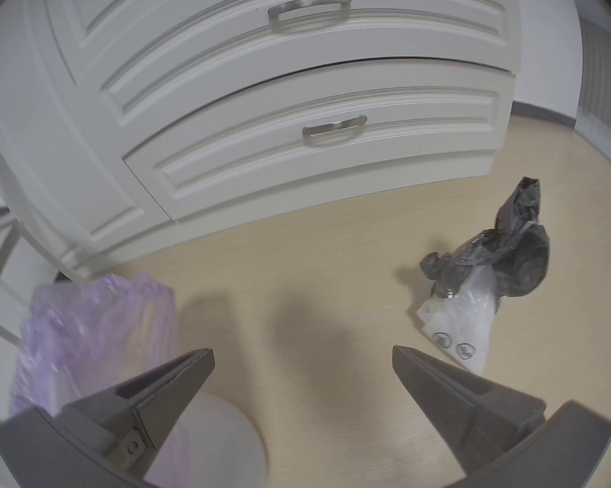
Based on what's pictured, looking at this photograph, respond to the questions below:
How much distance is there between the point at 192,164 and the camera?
1.050ft

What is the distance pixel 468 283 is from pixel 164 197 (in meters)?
0.54

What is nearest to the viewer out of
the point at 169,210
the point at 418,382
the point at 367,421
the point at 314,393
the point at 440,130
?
the point at 418,382

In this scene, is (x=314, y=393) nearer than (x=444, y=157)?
Yes

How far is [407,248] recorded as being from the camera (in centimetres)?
31.3

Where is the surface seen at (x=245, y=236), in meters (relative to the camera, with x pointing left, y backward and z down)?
(0.135, -0.431, -0.019)

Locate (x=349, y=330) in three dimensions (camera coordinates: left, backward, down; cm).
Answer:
(-6.1, -25.2, 11.9)

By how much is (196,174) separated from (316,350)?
37.5 cm

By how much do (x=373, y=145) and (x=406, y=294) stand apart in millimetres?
263

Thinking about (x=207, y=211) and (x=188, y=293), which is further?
(x=207, y=211)

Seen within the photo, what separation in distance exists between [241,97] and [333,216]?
0.903 ft

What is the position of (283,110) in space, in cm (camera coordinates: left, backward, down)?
(3.4, -27.5, -21.2)

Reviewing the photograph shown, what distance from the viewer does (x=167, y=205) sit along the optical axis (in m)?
0.38

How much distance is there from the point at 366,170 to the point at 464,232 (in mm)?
222

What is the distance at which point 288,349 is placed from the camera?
254mm

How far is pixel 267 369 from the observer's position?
0.789 feet

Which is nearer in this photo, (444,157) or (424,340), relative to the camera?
(424,340)

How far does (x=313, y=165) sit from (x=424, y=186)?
0.26 m

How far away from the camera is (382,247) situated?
0.33 metres

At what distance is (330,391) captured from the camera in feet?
0.67

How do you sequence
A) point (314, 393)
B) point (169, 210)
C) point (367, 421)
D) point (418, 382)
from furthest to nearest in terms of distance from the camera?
point (169, 210) > point (314, 393) > point (367, 421) > point (418, 382)

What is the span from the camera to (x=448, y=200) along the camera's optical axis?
35.9 centimetres

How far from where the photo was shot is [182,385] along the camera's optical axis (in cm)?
5.7
